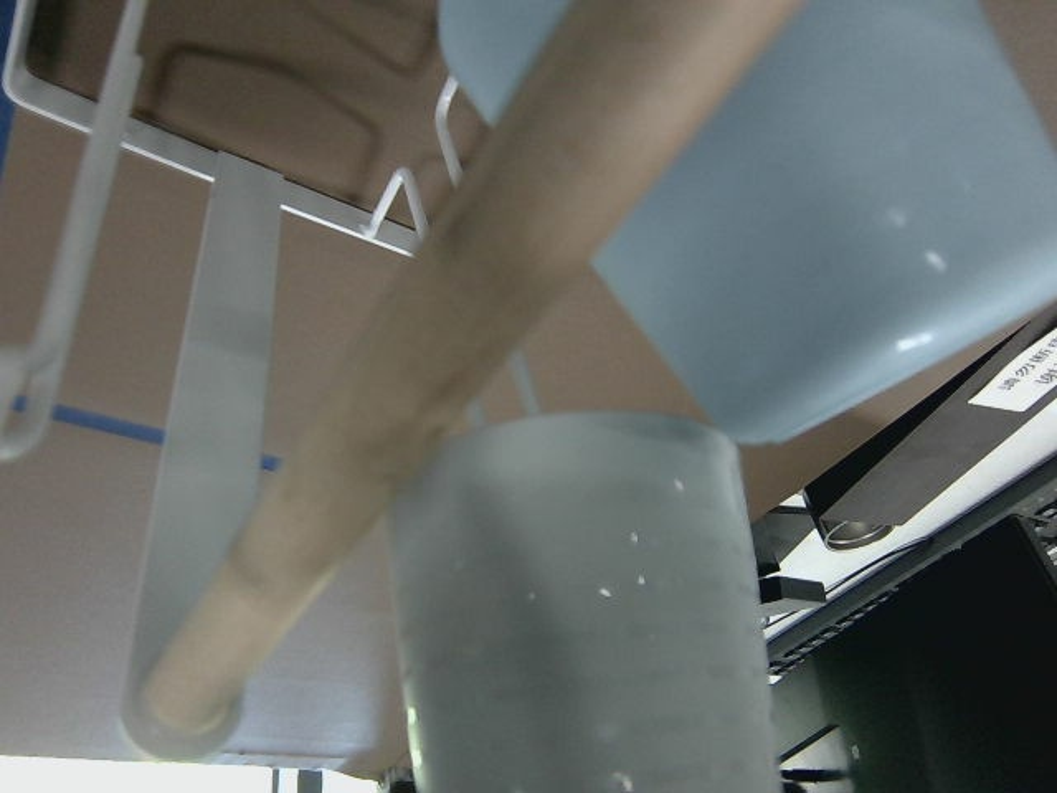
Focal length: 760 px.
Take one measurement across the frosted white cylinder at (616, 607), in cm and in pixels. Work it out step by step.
Physical size ~ 5.8 cm
Endpoints: (397, 628), (759, 594)
Size in pixels = sqrt((759 - 397)**2 + (628 - 594)**2) = 364 px
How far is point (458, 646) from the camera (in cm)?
11.0
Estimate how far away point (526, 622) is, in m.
0.10
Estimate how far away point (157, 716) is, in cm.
12.0
